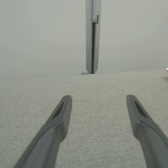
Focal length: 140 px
[INFO] the post at (91, 24) depth (from camera): 658 mm
[INFO] depth to pixel (140, 88): 323 mm
[INFO] lens-to-pixel (30, 125) distance: 230 mm
[INFO] farther of pixel (143, 26) and pixel (123, 114): pixel (143, 26)
[INFO] pixel (60, 66) farther than pixel (58, 87) by: 385 mm
[INFO] Euclidean distance the post at (91, 24) to pixel (143, 26): 261 mm
[INFO] pixel (80, 38) distance from viewpoint: 677 mm
[INFO] real distance pixel (140, 88) to pixel (30, 125): 248 mm
